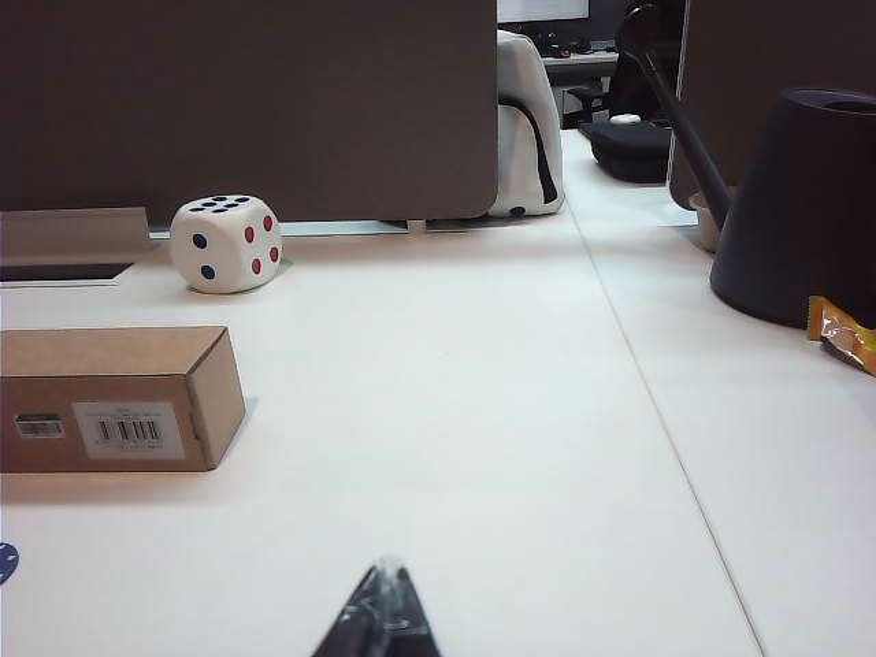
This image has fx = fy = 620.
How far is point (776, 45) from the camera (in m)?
0.628
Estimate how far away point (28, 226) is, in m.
0.750
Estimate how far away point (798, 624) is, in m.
0.266
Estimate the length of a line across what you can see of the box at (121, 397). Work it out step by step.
Physical span: about 9.1 cm
Edges: (121, 327), (122, 470)
Span in pixels = sqrt((122 - 121)^2 + (470 - 327)^2) = 143 px
